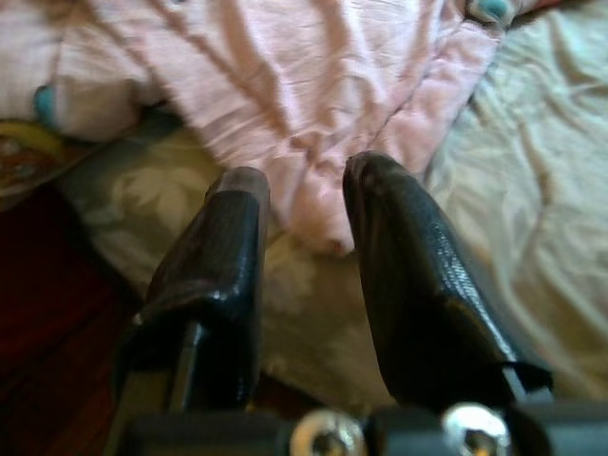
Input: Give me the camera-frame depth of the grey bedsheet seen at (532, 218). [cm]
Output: 25.1
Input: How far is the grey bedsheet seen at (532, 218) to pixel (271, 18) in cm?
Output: 26.7
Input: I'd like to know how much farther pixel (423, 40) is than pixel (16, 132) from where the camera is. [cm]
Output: 5.5
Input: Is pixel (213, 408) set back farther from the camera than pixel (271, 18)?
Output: No
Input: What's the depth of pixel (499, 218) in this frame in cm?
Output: 25.2
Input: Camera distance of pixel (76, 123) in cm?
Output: 28.5
